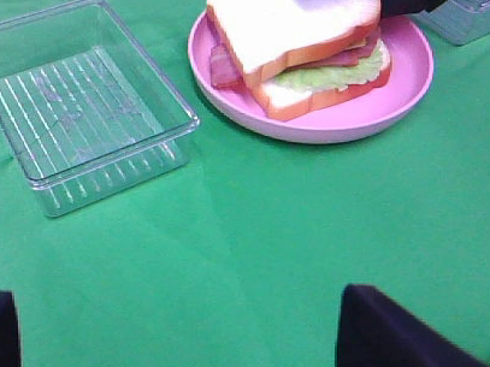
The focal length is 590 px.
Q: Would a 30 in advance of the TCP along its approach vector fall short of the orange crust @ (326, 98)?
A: No
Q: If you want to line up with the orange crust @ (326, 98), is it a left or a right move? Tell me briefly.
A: For the orange crust @ (326, 98), it's right.
